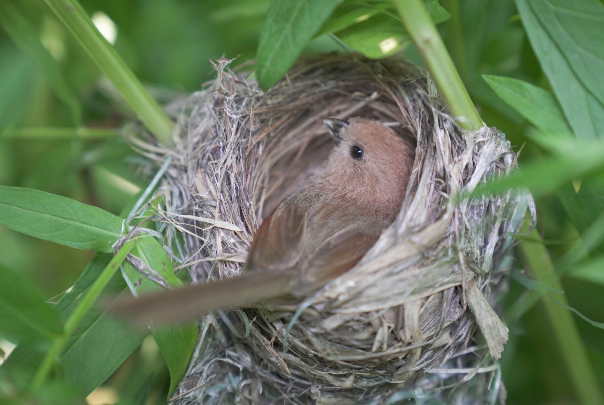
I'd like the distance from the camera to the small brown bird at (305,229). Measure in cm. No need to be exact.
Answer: 15
